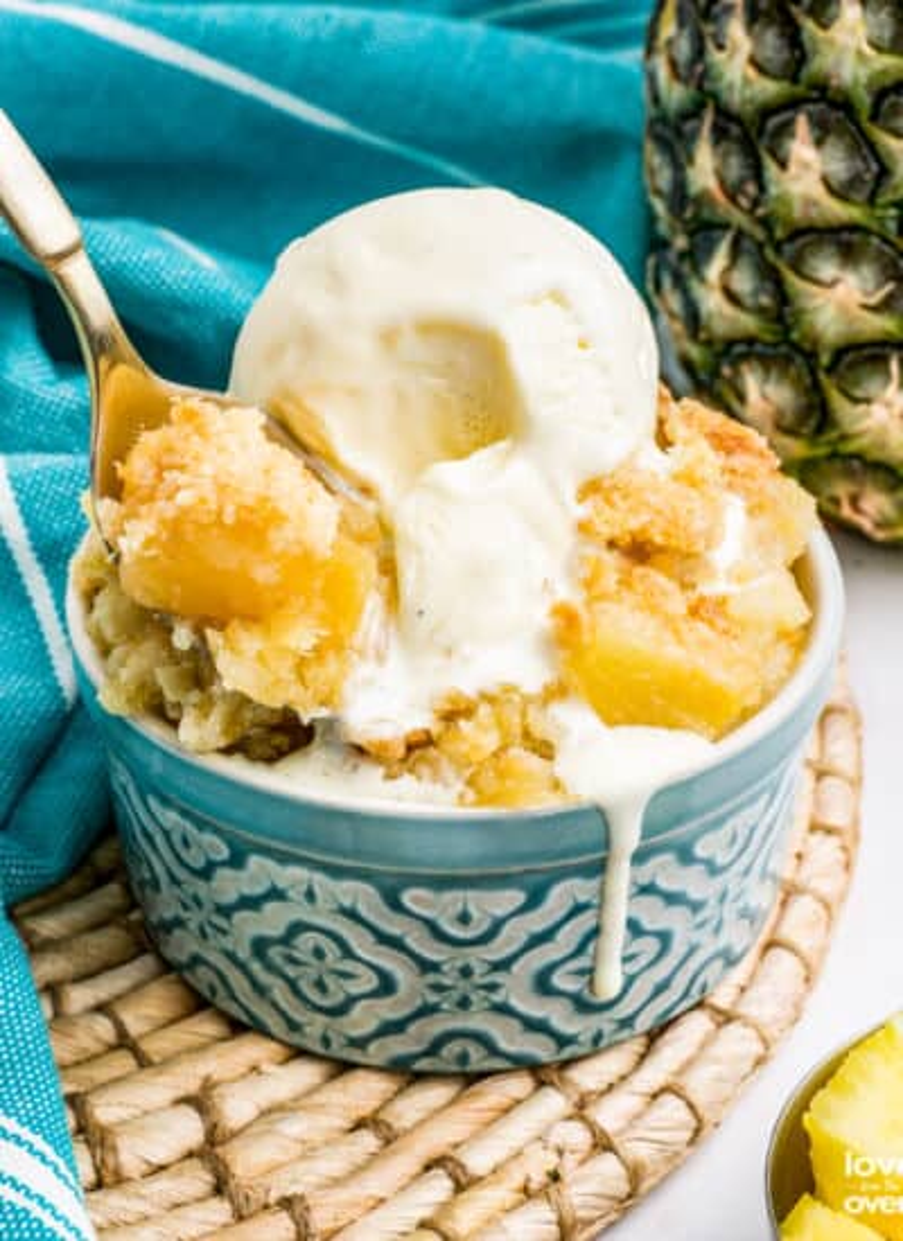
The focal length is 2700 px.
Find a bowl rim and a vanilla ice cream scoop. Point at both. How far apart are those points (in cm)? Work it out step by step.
Bowl rim: pixel (723, 750), depth ≈ 33.2 cm
Vanilla ice cream scoop: pixel (459, 420), depth ≈ 34.5 cm
Difference in the image plane ≈ 5.3 cm
Depth difference = 34.5 - 33.2 = 1.3 cm
Total distance = √(difference in the image plane² + depth difference²) = √(5.3² + 1.3²) = 5.5 cm
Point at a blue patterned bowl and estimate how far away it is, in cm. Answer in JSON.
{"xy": [454, 892], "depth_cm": 33.2}
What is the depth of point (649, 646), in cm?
32.7
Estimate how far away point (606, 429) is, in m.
0.34
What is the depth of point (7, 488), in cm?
40.0
